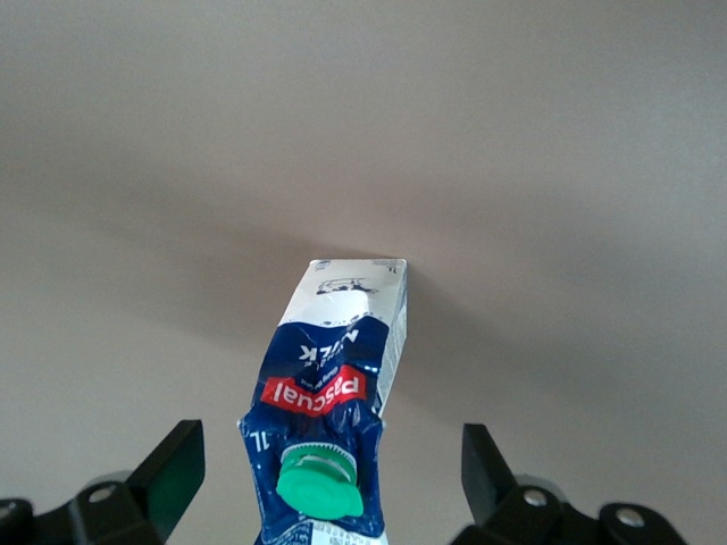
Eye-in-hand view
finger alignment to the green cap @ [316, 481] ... 8 mm to the left; 19 mm down
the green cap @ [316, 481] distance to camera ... 165 mm
